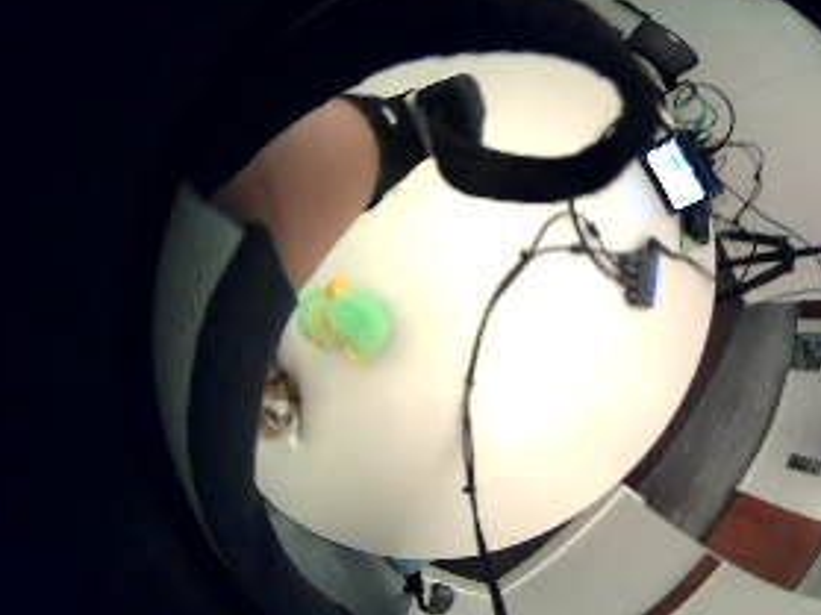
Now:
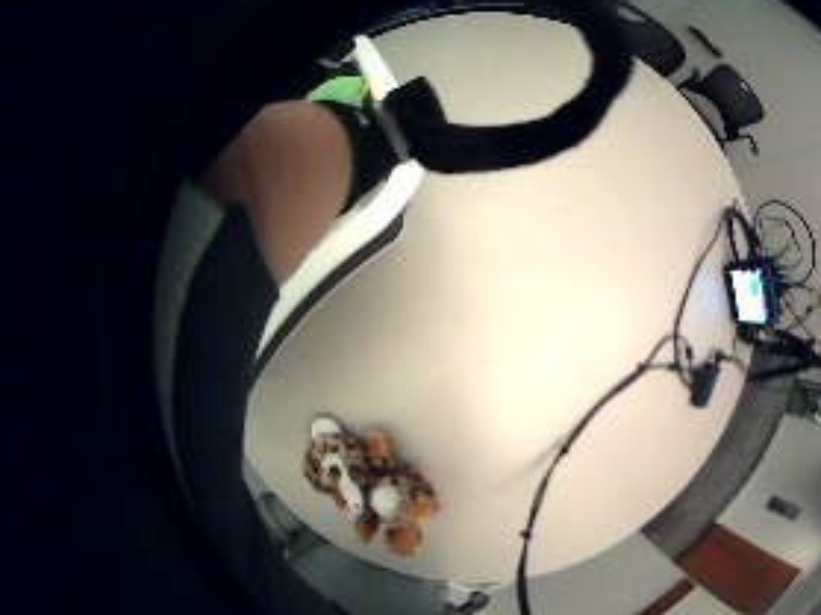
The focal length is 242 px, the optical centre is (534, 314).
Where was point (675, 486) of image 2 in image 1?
[650, 427]
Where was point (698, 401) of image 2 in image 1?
[640, 300]
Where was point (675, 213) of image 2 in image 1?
[551, 113]
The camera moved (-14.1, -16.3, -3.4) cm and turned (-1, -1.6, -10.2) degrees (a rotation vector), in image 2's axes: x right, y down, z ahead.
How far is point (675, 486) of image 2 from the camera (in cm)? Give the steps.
In image 1: (650, 427)
Lens distortion: too large to triangulate
Depth by eye ≈ 37.6 cm
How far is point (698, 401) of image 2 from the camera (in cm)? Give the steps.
In image 1: (640, 300)
Lens distortion: too large to triangulate
Depth by eye ≈ 35.0 cm
